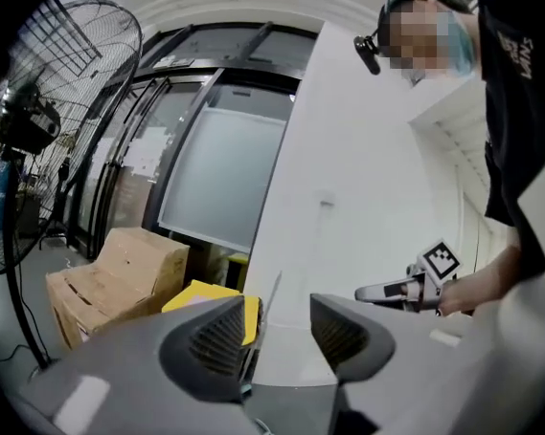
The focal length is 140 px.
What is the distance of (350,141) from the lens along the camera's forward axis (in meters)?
0.938

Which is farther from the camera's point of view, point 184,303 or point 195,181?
point 195,181

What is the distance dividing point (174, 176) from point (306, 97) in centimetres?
131.6

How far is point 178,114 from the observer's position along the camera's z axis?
123.1 cm

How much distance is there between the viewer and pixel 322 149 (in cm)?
91.2

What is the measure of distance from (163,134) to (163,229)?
984 mm

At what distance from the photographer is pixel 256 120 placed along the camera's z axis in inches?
50.72

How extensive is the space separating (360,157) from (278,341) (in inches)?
51.20

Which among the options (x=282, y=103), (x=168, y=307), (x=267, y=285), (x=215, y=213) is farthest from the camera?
(x=282, y=103)

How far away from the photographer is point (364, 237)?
2.890ft

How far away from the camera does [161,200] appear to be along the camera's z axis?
1.104m

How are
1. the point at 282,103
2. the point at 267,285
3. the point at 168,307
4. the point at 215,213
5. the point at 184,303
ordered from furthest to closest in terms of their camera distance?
1. the point at 282,103
2. the point at 215,213
3. the point at 267,285
4. the point at 184,303
5. the point at 168,307

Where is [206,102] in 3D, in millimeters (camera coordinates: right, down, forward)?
(-700, -1221, 1244)

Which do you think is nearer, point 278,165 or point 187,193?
point 278,165

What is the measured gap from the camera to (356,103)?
0.987 m

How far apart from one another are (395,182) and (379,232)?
46.3cm

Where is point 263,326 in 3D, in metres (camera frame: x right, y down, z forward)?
(-0.046, 0.528, 0.591)

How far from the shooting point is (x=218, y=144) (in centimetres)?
124.4

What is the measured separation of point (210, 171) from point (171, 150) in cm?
42.0

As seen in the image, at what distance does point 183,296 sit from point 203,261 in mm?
879

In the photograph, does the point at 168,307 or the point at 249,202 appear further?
the point at 249,202

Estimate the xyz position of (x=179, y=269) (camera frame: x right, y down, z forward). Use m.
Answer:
(-0.611, 0.331, 0.823)

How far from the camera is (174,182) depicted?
1.194m
